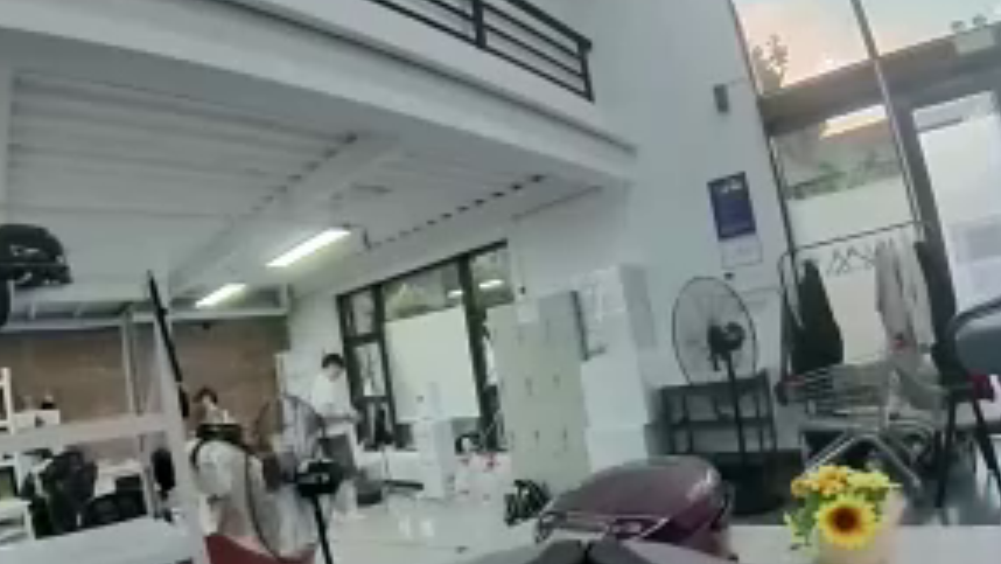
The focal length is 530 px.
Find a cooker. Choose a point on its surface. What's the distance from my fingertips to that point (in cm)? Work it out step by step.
Where the fingertips would meet: pixel (618, 530), depth: about 11.0 cm
Cooker: pixel (638, 509), depth: about 73.0 cm
Ahead = object depth - fingertip depth = 73.0 - 11.0 = 62.0 cm
Right of the fingertips: about 7.4 cm
Down from the fingertips: about 26.9 cm
Total distance = sqrt(ahead^2 + right^2 + down^2) = sqrt(62.0^2 + 7.4^2 + 26.9^2) = 68.0 cm
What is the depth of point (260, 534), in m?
2.16
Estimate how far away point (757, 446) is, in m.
3.67
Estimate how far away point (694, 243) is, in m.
3.99
